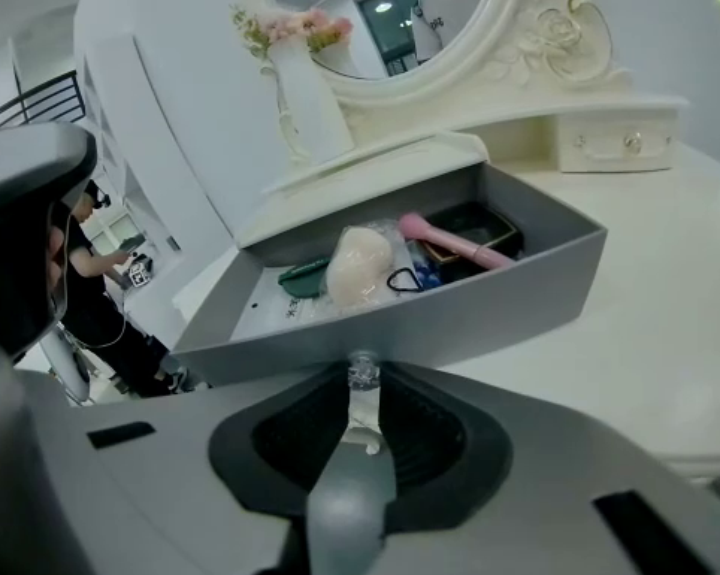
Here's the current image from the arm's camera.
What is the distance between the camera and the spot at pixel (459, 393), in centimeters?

Approximately 7.5 centimeters.

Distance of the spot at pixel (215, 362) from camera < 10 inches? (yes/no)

Yes.

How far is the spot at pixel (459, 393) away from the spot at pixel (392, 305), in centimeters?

Approximately 4.5 centimeters.

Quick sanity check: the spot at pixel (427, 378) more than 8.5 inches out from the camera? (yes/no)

No.

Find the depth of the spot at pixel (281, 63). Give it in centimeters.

Approximately 26.9 centimeters.

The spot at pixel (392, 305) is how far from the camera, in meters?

Approximately 0.100 meters.

